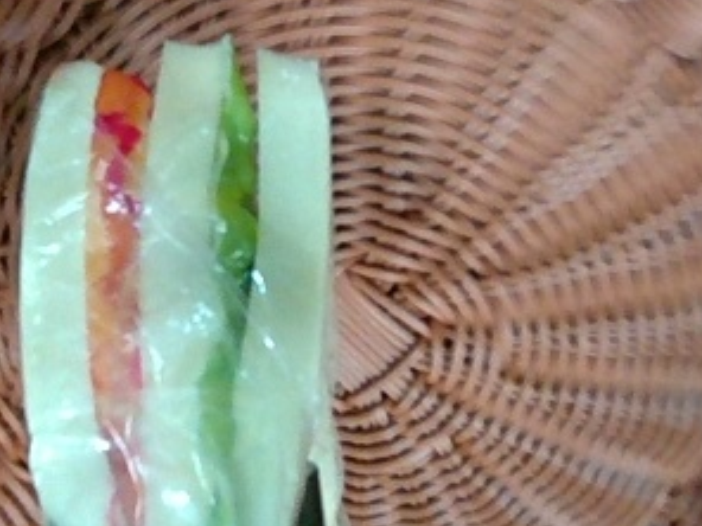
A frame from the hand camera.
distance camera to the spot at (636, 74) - 22.0 centimetres
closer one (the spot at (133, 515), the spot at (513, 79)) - the spot at (133, 515)
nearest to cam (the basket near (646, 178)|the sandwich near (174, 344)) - the sandwich
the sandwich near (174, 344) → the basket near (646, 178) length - 14.2 centimetres
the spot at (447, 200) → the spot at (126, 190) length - 11.5 centimetres
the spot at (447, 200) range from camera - 23.4 centimetres
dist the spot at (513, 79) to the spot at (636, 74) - 2.9 centimetres
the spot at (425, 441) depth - 26.6 centimetres
